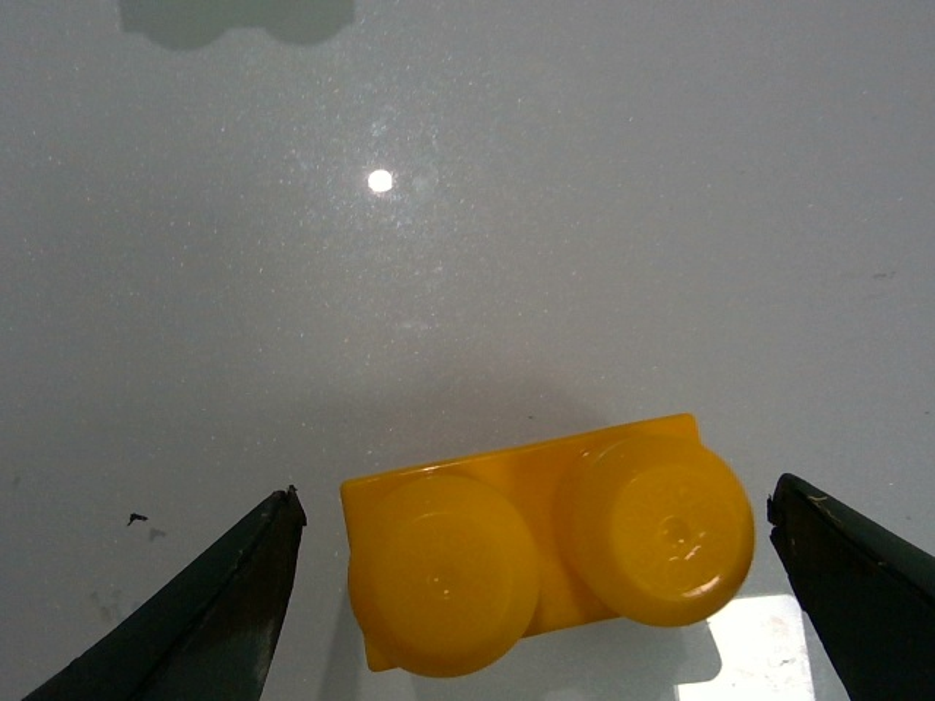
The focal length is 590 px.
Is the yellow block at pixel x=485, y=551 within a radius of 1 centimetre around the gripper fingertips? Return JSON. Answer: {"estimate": false}
